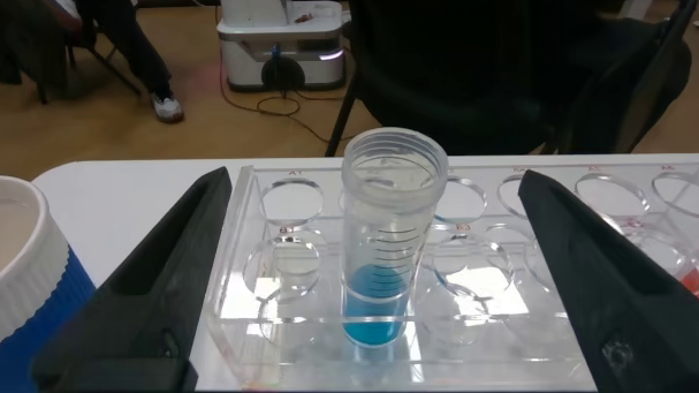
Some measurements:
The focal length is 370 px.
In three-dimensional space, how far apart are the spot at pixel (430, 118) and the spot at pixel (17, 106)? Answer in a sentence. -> I'd say 200.4 cm.
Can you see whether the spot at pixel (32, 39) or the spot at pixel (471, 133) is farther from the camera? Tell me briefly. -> The spot at pixel (32, 39), I'd say.
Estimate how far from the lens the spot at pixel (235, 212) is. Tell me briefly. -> 16.2 cm from the camera.
